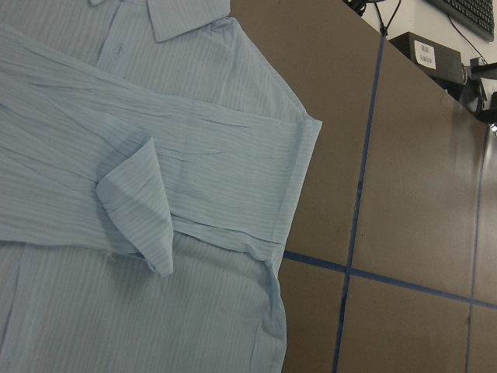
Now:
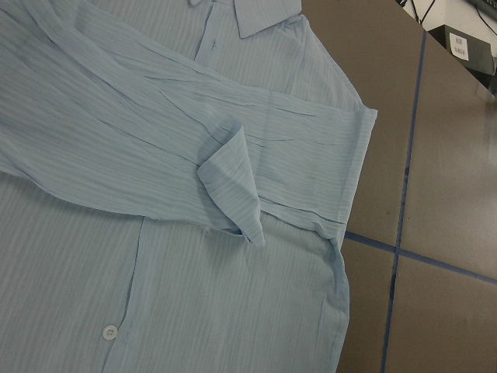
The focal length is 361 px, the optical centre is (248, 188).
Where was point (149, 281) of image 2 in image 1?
[30, 316]
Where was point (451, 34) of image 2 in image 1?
[416, 42]
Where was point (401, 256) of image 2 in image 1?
[352, 275]
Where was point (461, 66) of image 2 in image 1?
[424, 75]
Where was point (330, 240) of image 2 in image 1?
[264, 262]
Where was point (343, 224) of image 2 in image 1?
[280, 244]
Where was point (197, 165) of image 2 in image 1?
[96, 182]
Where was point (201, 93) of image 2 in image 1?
[104, 102]
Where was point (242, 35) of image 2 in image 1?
[158, 38]
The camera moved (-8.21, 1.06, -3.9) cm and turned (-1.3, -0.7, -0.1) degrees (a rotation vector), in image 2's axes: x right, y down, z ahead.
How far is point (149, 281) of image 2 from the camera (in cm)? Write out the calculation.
Match in image 1: (30, 316)
Lens distortion: small
Without the rotation = (30, 316) rotated by (1.3, 0.7, 0.1) degrees = (37, 306)
Disparity in x = 37 - 149 = -112 px
Pixels from centre = 37 - 248 = -211 px
Depth = (focal length * move right - pixels from centre * move ahead) / disparity = (361 * (-8.21) - (-211) * (-3.9)) / (-112) = (-2963.81 - 822.9) / (-112) = -3786.71 / (-112) = 33.8 cm
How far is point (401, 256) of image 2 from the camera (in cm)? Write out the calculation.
Match in image 1: (352, 275)
Lens distortion: small
Without the rotation = (352, 275) rotated by (1.3, 0.7, 0.1) degrees = (356, 267)
Disparity in x = 356 - 401 = -45 px
Pixels from centre = 356 - 248 = 108 px
Depth = (focal length * move right - pixels from centre * move ahead) / disparity = (361 * (-8.21) - 108 * (-3.9)) / (-45) = (-2963.81 - (-421.2)) / (-45) = -2542.61 / (-45) = 56.5 cm
